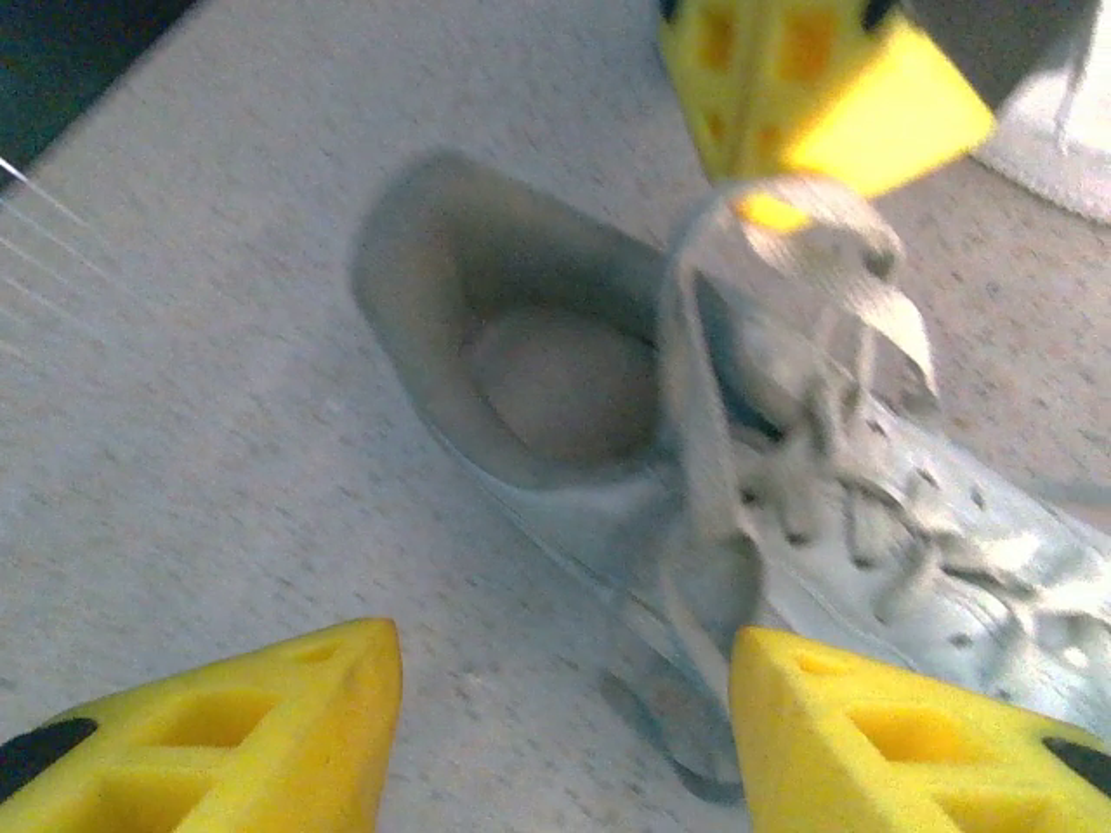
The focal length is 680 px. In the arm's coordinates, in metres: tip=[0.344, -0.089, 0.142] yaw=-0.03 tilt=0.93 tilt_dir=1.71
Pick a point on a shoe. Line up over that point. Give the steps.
Shoe: at (1051, 139)
Where the gripper would land: (661, 704)
Error right in the picture ≈ 0.142 m
Error up in the picture ≈ 0.171 m
Picture right, in the arm's axes = (cos(yaw), sin(yaw)) = (cos(-0.03), sin(-0.03)) = (1.000, -0.030)
Picture up, in the arm's axes = (-sin(yaw), cos(yaw)) = (0.030, 1.000)
Move = error right × picture right + error up × picture up = 0.142 × (1.000, -0.030) + 0.171 × (0.030, 1.000) = (0.147, 0.167) m
New position = tip + move = (0.344, -0.089) + (0.147, 0.167) = (0.491, 0.078) m
Length of the move = √(0.147² + 0.167²) = 0.222 m
Already lined up (within 0.02 m)? 0.222 ≥ 0.02, so no
